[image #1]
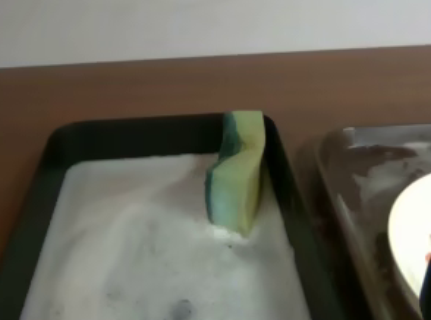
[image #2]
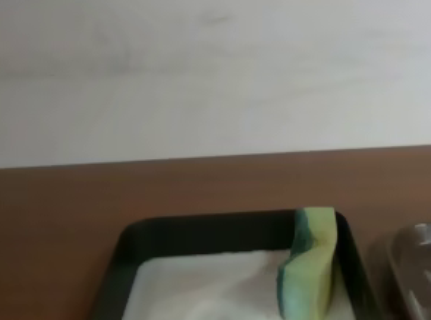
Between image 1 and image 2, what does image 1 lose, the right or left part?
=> left
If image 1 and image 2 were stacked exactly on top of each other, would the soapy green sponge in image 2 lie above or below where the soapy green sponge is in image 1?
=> below
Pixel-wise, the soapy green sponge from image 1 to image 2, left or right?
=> right
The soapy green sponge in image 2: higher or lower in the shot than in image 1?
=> lower
